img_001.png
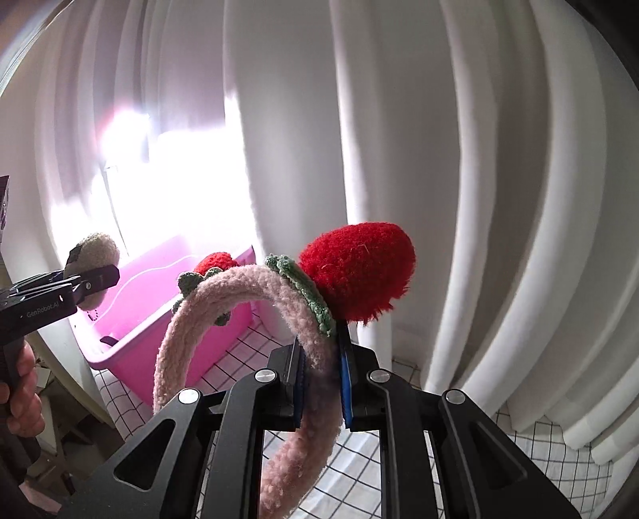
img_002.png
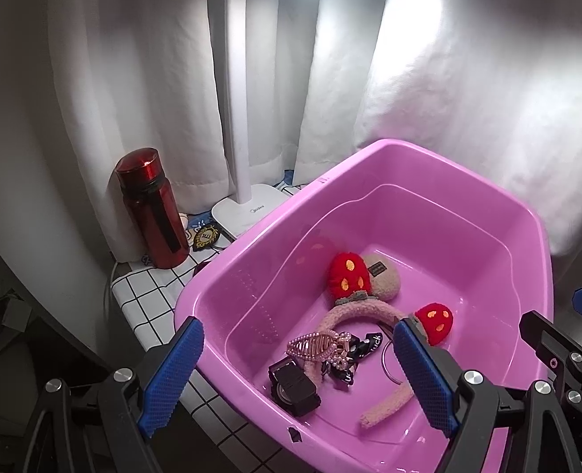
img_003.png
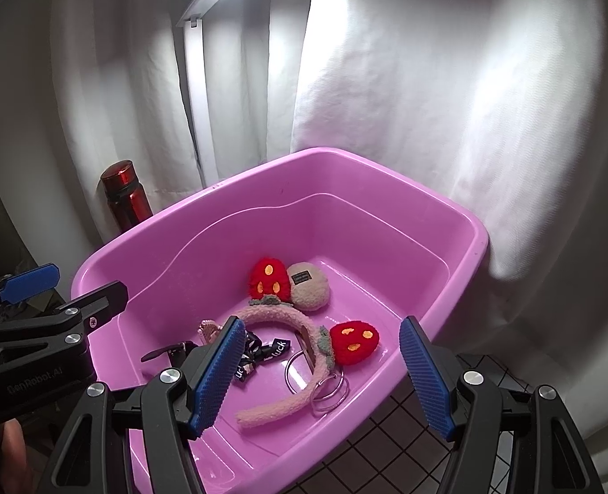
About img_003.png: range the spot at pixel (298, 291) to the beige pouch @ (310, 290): 1.5 cm
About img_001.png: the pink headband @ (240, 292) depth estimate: 11.7 cm
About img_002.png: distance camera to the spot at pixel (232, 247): 19.4 cm
